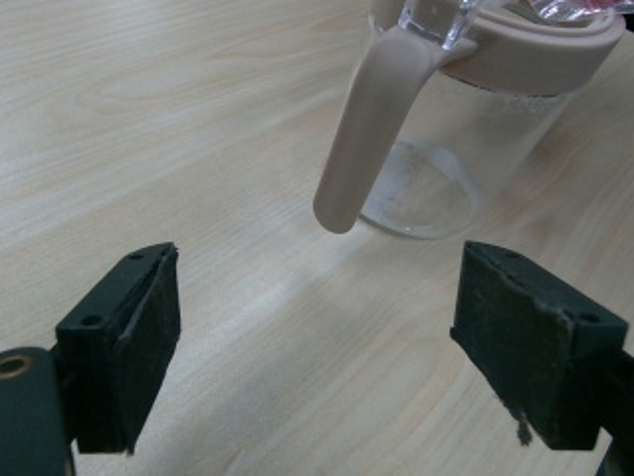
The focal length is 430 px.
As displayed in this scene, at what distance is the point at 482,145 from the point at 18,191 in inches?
7.13

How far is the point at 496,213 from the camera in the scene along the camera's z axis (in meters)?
0.217

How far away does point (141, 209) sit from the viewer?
0.572 ft

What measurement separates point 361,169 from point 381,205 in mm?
51

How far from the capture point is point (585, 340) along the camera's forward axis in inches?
2.71

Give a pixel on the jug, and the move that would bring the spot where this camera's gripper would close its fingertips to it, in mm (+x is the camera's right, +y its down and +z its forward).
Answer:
(438, 149), offset (42, -39, 45)

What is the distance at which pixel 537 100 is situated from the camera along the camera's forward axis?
0.140 metres

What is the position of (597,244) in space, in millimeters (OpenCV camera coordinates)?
(135, 3, 217)

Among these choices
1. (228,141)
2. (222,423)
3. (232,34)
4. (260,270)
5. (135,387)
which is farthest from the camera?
(232,34)

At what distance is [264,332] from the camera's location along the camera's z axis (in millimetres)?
152

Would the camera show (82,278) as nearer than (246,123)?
Yes

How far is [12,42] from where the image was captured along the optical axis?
0.226 m

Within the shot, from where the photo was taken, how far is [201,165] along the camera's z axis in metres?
0.197

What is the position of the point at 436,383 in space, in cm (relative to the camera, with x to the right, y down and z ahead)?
(4.2, 5.1, 15.4)

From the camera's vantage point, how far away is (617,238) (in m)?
0.223

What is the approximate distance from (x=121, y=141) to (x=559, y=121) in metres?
0.263

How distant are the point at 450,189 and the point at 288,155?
81mm

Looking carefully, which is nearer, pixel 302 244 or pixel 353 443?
pixel 353 443
